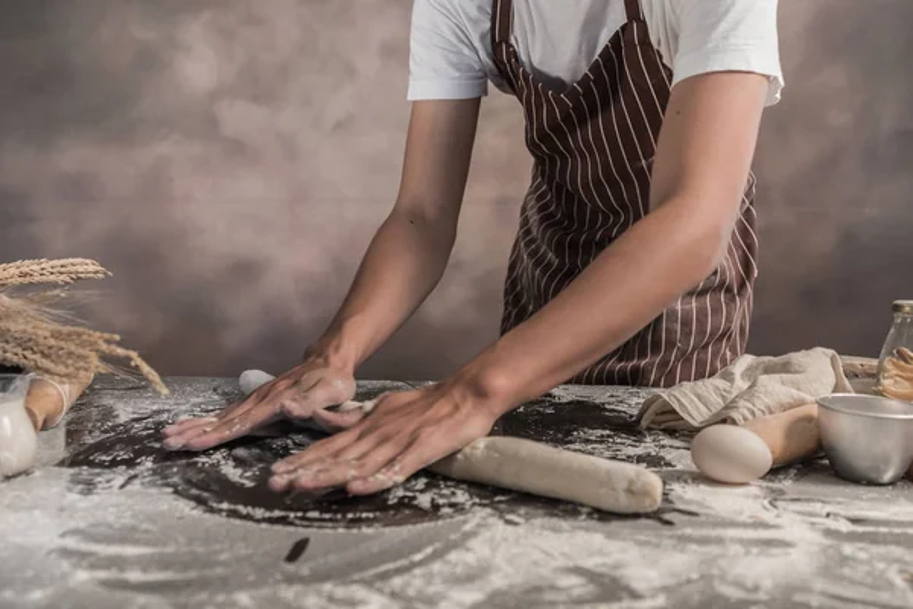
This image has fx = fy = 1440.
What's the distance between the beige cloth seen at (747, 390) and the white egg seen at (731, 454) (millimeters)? About 149 mm.
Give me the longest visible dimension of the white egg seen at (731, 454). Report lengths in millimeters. About 57 mm.
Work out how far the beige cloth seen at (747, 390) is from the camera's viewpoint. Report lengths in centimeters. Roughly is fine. About 114 cm.
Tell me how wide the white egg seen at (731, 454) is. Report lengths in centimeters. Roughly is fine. About 4 cm.
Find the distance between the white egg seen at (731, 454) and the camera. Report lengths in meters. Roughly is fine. About 1.00 m.
